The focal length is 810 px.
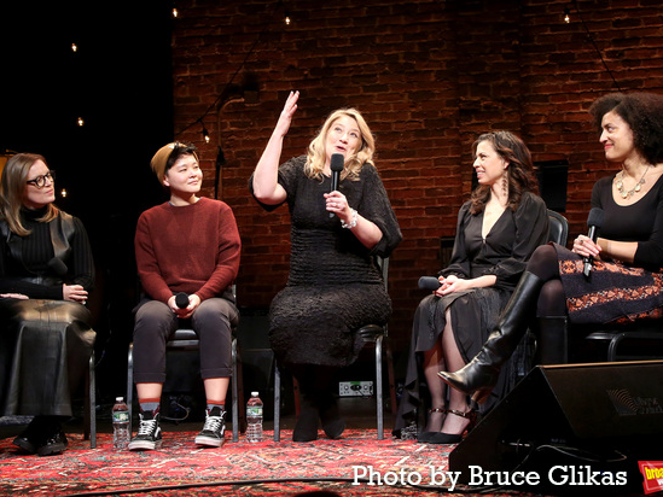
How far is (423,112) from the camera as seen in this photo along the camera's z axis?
5794mm

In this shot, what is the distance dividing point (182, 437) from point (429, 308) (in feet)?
4.02

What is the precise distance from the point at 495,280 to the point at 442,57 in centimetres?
292

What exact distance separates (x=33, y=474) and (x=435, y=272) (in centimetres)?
367

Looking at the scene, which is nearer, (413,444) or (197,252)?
(413,444)

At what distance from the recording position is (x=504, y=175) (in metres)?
3.46

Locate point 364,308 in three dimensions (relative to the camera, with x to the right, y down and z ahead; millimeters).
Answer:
(133, 244, 3312)

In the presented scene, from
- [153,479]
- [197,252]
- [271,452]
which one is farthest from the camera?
[197,252]

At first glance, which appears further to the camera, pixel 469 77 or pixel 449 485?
pixel 469 77

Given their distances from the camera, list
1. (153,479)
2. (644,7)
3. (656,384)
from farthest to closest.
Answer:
(644,7) → (153,479) → (656,384)

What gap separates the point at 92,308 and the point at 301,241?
1.57m

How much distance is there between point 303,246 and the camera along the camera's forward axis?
344 centimetres

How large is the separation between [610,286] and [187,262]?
5.91 feet

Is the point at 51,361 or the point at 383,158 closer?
the point at 51,361

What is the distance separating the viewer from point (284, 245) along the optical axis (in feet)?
19.6

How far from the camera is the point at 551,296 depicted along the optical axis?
2785mm

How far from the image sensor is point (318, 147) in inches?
140

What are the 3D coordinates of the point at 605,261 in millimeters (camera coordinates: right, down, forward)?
(1036, 48, 3059)

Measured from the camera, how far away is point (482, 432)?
79.8 inches

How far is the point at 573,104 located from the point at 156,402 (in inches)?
146

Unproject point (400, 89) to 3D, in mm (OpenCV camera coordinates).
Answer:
(495, -1142, 5830)

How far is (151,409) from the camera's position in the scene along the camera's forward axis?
3189mm

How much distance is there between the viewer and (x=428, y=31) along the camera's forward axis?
5797 millimetres
